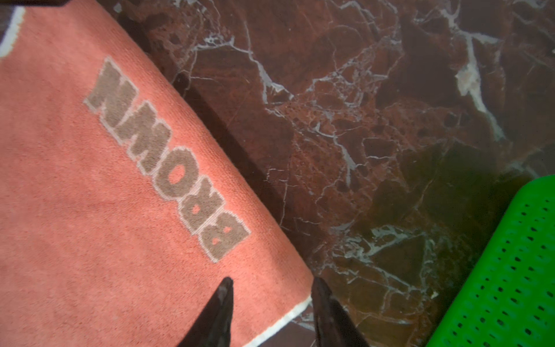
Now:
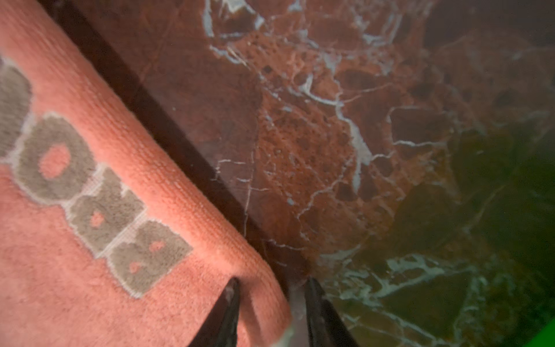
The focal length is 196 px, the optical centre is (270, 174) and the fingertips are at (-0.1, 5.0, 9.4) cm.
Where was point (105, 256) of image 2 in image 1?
[197, 233]
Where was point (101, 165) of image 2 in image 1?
[201, 176]
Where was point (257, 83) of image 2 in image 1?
[290, 126]
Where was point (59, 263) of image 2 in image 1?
[169, 238]
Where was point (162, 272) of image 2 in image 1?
[229, 247]
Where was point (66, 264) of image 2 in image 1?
[173, 238]
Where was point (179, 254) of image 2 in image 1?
[239, 237]
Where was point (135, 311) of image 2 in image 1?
[213, 272]
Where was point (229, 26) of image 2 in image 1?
[276, 98]
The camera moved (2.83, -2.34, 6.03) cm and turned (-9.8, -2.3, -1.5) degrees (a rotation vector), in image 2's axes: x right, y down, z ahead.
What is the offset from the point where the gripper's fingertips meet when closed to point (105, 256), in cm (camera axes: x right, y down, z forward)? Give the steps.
Same point in image 1: (197, 233)
Lens distortion: small
With the camera's turn undone = (197, 233) rotated by (9.8, 2.3, 1.5) degrees = (207, 196)
Disparity in x = 207 - 105 = 102 px
Pixels from centre = 207 - 270 = -63 px
Depth = (focal length · move right - pixels from centre · move ahead) / disparity = (196 · 2.83 - (-63) · 6.03) / 102 = (554.68 - (-379.89)) / 102 = 934.57 / 102 = 9.2 cm
Right of the camera ≈ -7.7 cm
Down from the camera ≈ 3.6 cm
Offset = (right, down, depth) - fingertips = (-7.7, 3.6, 9.2) - (-0.1, 5.0, 9.4) = (-7.6, -1.4, -0.2) cm
If I closed now, would that point be between the fingertips? no
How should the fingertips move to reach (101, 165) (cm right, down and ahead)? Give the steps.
Same point in image 1: (201, 176)
Lens distortion: small
With the camera's turn undone = (201, 176) rotated by (9.8, 2.3, 1.5) degrees = (209, 141)
Disparity in x = 209 - 101 = 108 px
Pixels from centre = 209 - 270 = -61 px
Depth = (focal length · move right - pixels from centre · move ahead) / disparity = (196 · 2.83 - (-61) · 6.03) / 108 = (554.68 - (-367.83)) / 108 = 922.51 / 108 = 8.5 cm
Right of the camera = (x - centre x) · depth / focal length = (101 - 270) · 8.5 / 196 = -7.3 cm
Down from the camera = (y - centre y) · depth / focal length = (165 - 174) · 8.5 / 196 = -0.4 cm
Offset = (right, down, depth) - fingertips = (-7.3, -0.4, 8.5) - (-0.1, 5.0, 9.4) = (-7.2, -5.4, -0.9) cm
If I closed now, would that point be between the fingertips? no
